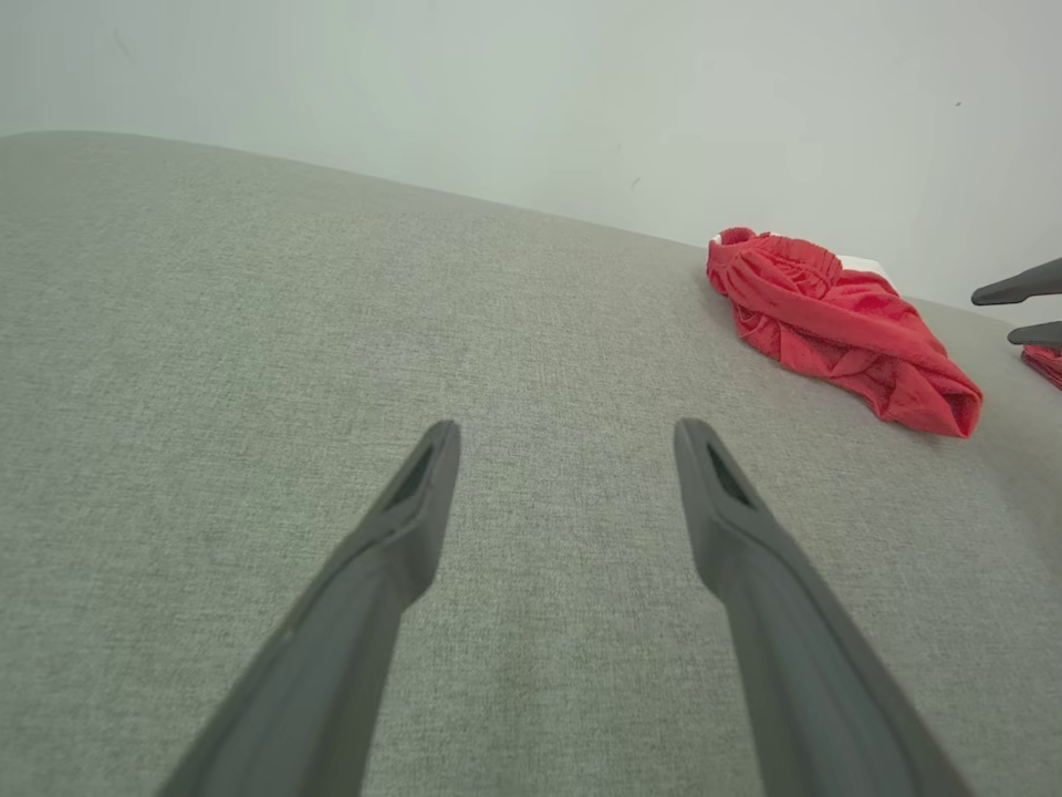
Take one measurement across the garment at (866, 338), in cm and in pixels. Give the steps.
Physical size: about 17.9 cm
Opposite edges: (708, 253), (983, 401)
Size in pixels = sqrt((983 - 708)^2 + (401 - 253)^2) = 312 px
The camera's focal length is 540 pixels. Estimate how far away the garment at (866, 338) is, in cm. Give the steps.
Depth = focal length * physical size / size in pixels = 540 * 17.9 / 312 = 31.0 cm
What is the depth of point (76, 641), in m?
0.134
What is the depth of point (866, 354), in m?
0.289
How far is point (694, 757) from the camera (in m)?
0.153
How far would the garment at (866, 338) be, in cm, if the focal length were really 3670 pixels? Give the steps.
Depth = focal length * physical size / size in pixels = 3670 * 17.9 / 312 = 210.6 cm
